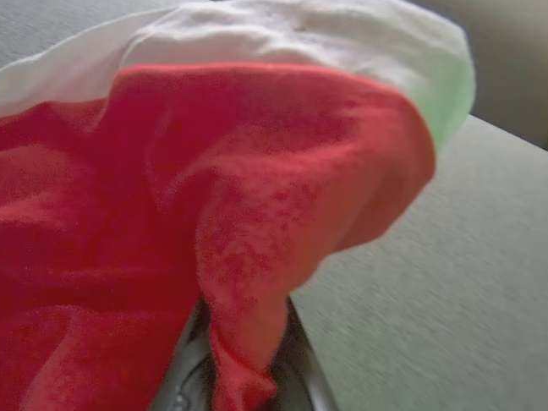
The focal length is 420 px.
Query: Which of the two, pixel [54, 267] or pixel [115, 6], is further from the camera?
Result: pixel [115, 6]
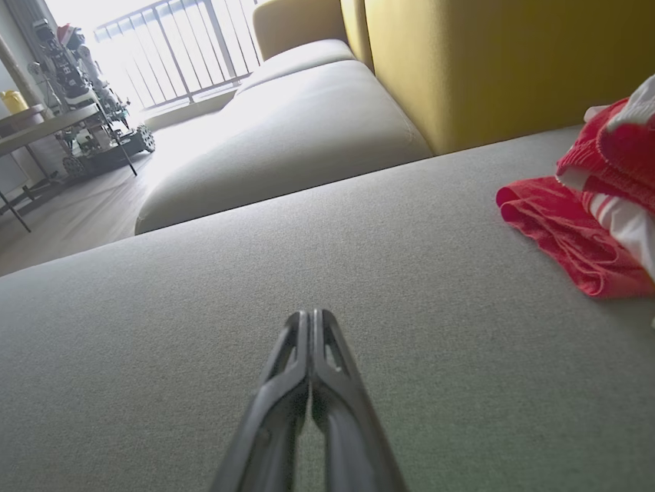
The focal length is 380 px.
Query: Which of the two, pixel [446, 137] or pixel [172, 78], is further from the camera?
Result: pixel [172, 78]
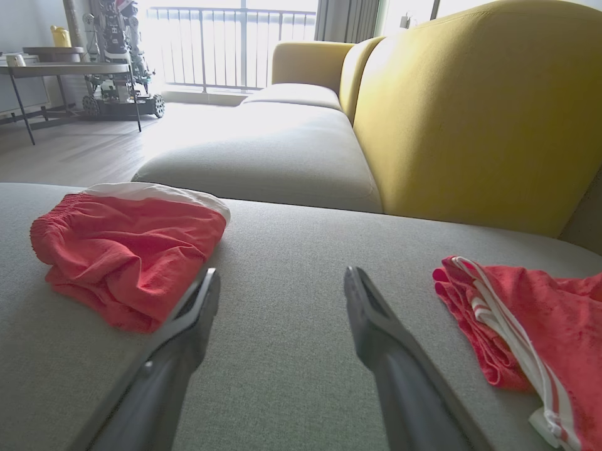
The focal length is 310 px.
Query: Which of the two, pixel [80, 108] or pixel [268, 303], is further from the camera?
Result: pixel [80, 108]
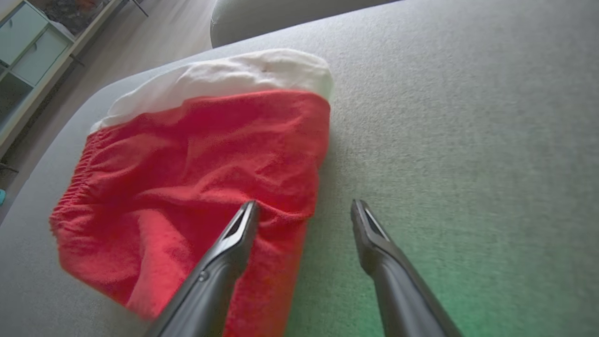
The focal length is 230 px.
Query: Which of the two, pixel [417, 140] or pixel [361, 35], is further from the camera?
Result: pixel [361, 35]
